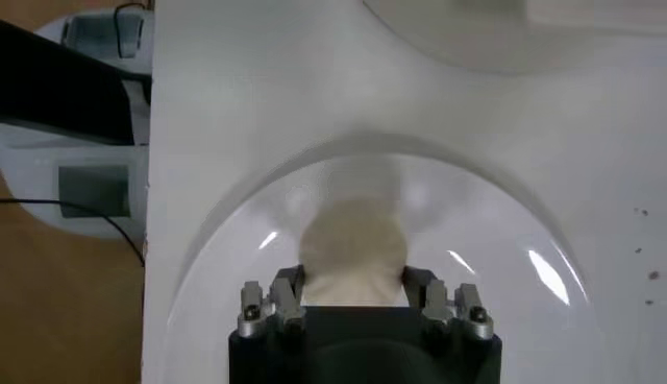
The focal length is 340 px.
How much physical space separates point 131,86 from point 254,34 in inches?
25.51

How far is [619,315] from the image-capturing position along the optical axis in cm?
27.0

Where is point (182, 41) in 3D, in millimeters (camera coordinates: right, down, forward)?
(-135, -133, 295)

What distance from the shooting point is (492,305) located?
0.26 m

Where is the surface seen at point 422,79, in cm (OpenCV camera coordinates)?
(7.2, -9.6, 28.7)

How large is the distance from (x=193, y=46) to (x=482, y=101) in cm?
25.2

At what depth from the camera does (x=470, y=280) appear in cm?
26.6

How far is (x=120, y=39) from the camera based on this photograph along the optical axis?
883mm

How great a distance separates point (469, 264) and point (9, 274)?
4.315ft

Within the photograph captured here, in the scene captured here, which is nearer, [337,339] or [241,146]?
[337,339]

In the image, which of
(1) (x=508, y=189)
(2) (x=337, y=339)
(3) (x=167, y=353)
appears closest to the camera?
(2) (x=337, y=339)

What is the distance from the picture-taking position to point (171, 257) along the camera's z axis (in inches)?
10.97

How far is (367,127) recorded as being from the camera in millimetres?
285

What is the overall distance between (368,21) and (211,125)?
162 mm

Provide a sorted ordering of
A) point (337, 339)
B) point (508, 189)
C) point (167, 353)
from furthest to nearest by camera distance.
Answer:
1. point (508, 189)
2. point (167, 353)
3. point (337, 339)

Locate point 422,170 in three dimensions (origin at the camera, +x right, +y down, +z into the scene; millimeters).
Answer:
(64, -17, 256)

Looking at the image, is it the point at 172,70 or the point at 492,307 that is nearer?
the point at 492,307

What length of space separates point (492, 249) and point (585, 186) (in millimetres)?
99

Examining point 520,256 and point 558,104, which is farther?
point 558,104

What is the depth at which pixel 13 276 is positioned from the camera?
1.00 meters

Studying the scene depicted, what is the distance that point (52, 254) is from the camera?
1.01m

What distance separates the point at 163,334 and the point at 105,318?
3.048 ft

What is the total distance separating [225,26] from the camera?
296 millimetres
